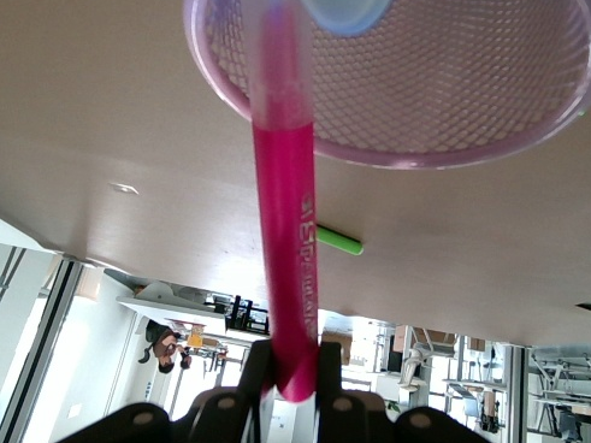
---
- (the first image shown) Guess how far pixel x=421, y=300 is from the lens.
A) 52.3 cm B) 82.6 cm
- B
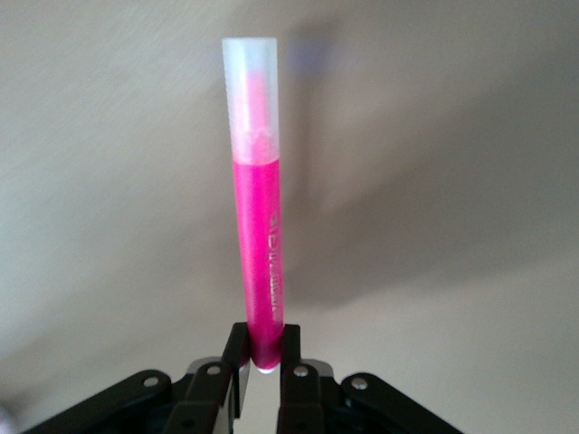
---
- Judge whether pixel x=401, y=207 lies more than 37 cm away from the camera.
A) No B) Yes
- A
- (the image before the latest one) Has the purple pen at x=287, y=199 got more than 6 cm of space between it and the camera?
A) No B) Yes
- B
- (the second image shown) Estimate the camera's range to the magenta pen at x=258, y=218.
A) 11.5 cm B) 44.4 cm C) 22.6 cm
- A
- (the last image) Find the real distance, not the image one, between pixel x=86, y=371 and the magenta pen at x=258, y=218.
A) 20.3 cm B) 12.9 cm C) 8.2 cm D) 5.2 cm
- A
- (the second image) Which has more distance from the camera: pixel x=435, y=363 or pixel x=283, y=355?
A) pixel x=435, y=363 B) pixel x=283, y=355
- A
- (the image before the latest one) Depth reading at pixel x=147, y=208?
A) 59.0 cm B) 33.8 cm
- A
